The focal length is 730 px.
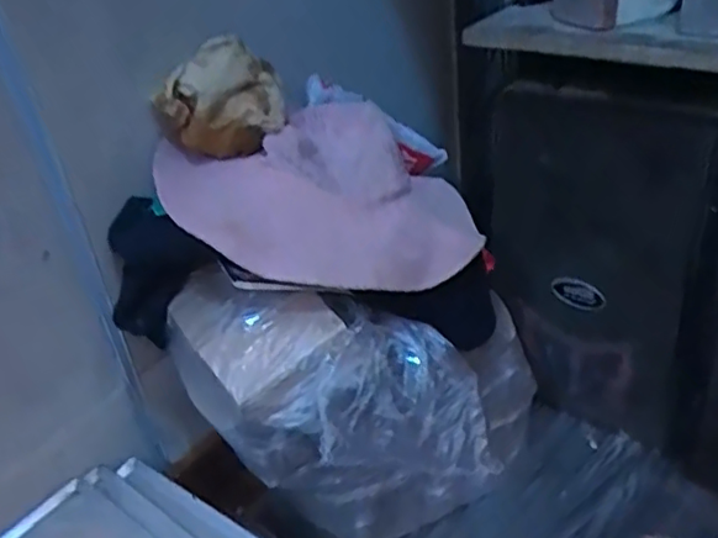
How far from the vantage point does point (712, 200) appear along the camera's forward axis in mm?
736

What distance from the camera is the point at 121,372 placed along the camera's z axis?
844mm

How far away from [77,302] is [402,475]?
414mm

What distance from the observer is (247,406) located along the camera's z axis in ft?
2.10

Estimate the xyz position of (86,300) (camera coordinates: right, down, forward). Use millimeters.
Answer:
(-288, 33, 769)

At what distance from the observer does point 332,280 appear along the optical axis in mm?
660

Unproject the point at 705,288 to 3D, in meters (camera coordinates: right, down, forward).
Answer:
(0.368, 0.020, 0.774)

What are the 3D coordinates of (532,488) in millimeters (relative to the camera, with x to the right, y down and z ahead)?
(226, 286, 950)

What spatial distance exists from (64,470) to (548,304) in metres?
0.62

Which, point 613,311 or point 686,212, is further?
point 613,311

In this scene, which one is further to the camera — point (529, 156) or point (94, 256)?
point (529, 156)

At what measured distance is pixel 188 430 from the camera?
94.0 cm

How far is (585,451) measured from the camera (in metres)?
1.00

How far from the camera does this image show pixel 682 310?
792 millimetres

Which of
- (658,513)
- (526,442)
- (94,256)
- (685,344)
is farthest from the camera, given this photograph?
(526,442)

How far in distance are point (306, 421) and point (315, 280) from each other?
5.03 inches

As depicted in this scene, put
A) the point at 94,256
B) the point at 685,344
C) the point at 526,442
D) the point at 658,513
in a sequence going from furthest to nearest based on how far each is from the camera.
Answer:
the point at 526,442
the point at 658,513
the point at 685,344
the point at 94,256

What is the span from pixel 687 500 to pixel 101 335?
2.386 ft

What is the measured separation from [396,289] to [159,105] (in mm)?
286

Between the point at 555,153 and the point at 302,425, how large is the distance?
0.42 meters

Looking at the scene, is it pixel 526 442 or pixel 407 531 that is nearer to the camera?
pixel 407 531

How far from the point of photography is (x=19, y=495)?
760 millimetres

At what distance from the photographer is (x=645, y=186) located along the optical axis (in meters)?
0.79
